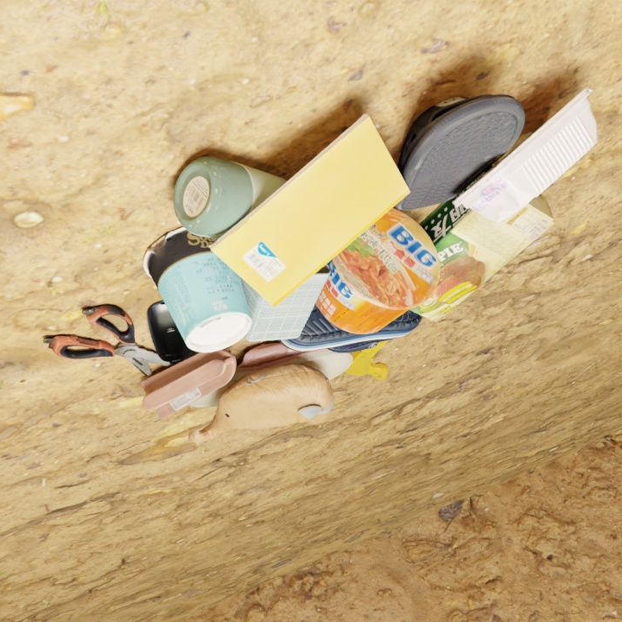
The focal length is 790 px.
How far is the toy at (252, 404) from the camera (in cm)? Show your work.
Edge pixels: (189, 435), (333, 406)
Real size across the line of sight ≈ 21.9 cm
Apparent size = √((333 − 189)² + (435 − 406)²) = 147 px
Distance from the camera = focal length × real size ÷ apparent size = 790 × 21.9 ÷ 147 = 117.7 cm
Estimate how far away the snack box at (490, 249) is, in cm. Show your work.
Edge pixels: (414, 310), (545, 200)
Real size across the line of sight ≈ 23.6 cm
Apparent size = √((545 − 414)² + (310 − 200)²) = 171 px
Distance from the camera = focal length × real size ÷ apparent size = 790 × 23.6 ÷ 171 = 109.0 cm
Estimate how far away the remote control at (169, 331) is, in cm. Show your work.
Edge pixels: (148, 307), (182, 361)
Real size across the line of sight ≈ 8.5 cm
Apparent size = √((182 − 148)² + (361 − 307)²) = 64 px
Distance from the camera = focal length × real size ÷ apparent size = 790 × 8.5 ÷ 64 = 104.9 cm
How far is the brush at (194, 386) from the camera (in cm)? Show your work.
Edge pixels: (142, 404), (235, 357)
Real size across the line of sight ≈ 15.0 cm
Apparent size = √((235 − 142)² + (404 − 357)²) = 104 px
Distance from the camera = focal length × real size ÷ apparent size = 790 × 15.0 ÷ 104 = 113.9 cm
